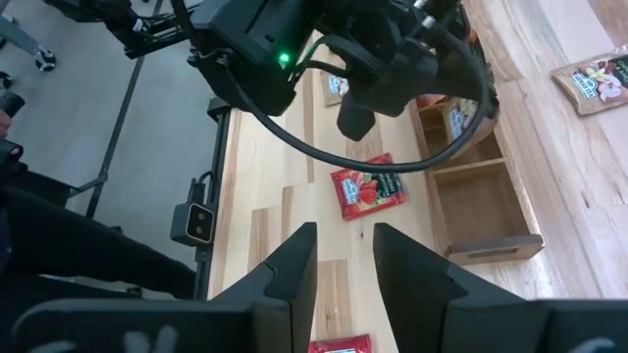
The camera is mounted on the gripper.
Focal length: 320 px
State whether the red sachet at (368, 188) appears left or right of the gripper.
=> Aligning the TCP with the red sachet at (368, 188) requires a shift to the right.
The red sachet at (368, 188): still ahead of the fingertips after they advance 50 cm in the direction they face? Answer yes or no.
=> no
